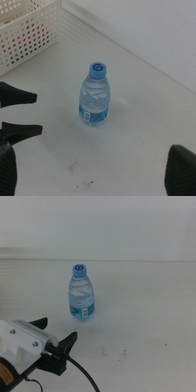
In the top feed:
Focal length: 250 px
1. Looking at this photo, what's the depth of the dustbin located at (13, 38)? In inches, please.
23.5in from the camera.
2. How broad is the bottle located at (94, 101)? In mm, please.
Something like 61mm.
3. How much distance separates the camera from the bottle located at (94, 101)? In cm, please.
That's 49.1cm.
